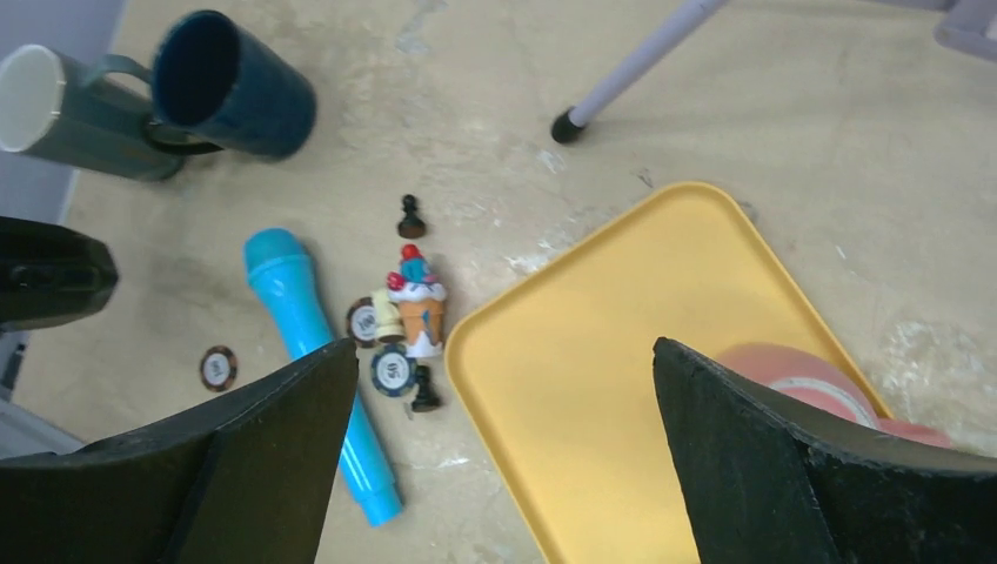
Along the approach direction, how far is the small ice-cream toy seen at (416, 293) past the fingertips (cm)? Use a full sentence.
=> The approach-axis offset between the TCP and the small ice-cream toy seen at (416, 293) is 15.0cm.
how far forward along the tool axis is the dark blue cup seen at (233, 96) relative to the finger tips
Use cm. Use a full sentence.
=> The approach depth from the fingertips to the dark blue cup seen at (233, 96) is about 25.5cm.
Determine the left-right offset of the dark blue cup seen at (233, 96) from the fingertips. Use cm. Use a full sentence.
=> The lateral move that lines the hand up with the dark blue cup seen at (233, 96) is 18.8cm left.
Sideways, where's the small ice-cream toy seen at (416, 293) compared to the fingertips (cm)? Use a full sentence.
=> The lateral offset of the small ice-cream toy seen at (416, 293) from the gripper fingertips is 5.9cm left.
